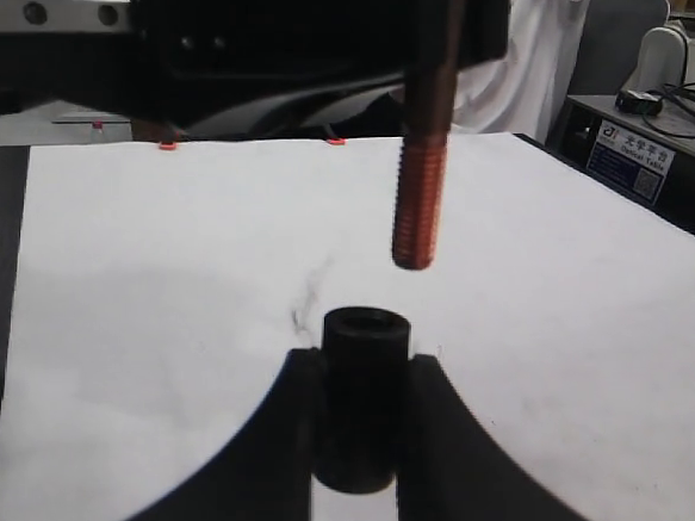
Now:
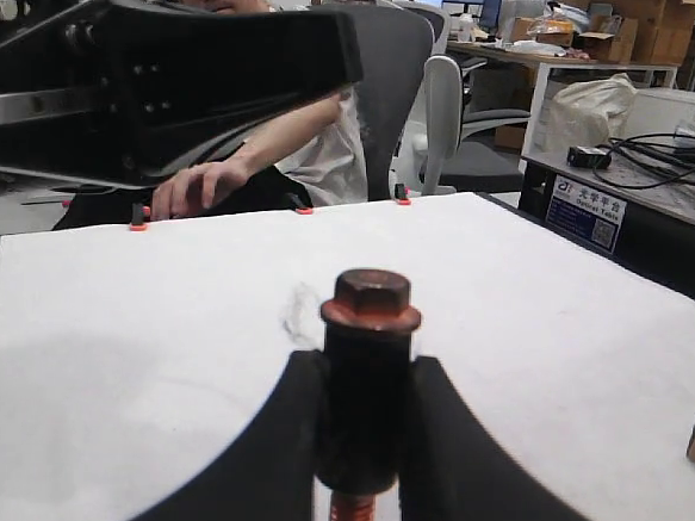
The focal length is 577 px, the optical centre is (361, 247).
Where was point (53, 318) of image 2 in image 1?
[81, 232]
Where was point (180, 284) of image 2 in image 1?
[208, 207]
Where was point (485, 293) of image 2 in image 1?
[519, 237]
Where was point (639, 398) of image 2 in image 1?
[672, 352]
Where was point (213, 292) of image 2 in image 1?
[241, 217]
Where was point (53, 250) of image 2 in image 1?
[82, 165]
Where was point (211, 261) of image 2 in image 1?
[240, 187]
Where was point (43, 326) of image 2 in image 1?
[72, 238]
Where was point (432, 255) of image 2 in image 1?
[465, 195]
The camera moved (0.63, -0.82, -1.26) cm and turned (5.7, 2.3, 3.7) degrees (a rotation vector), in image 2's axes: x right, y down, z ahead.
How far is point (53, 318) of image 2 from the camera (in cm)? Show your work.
Match in image 1: (81, 232)
Lens distortion: small
Corrected for the turn = (81, 232) rotated by (-5.7, -2.3, -3.7) degrees = (52, 309)
Parallax in y = 309 - 318 = -9 px, too small to triangulate
Estimated depth ≈ 46.1 cm
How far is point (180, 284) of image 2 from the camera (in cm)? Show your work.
Match in image 1: (208, 207)
Lens distortion: small
Corrected for the turn = (208, 207) rotated by (-5.7, -2.3, -3.7) degrees = (183, 275)
Parallax in y = 275 - 284 = -9 px, too small to triangulate
Estimated depth ≈ 52.6 cm
